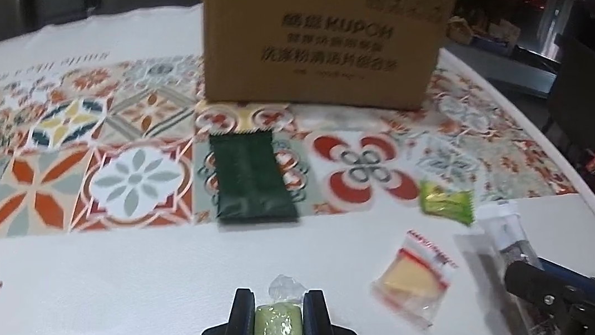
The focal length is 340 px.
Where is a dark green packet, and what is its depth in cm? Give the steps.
Location: (253, 193)
Edges: (217, 181), (280, 174)
Size in pixels = sqrt((280 - 217)^2 + (181 - 174)^2) = 63 px
True size: about 4.5 cm
Depth = focal length * true size / size in pixels = 340 * 4.5 / 63 = 24.3 cm
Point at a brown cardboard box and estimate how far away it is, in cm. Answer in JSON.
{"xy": [299, 25], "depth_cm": 26.2}
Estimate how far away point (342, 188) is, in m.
0.251
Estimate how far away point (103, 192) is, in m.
0.229
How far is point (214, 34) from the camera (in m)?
0.259
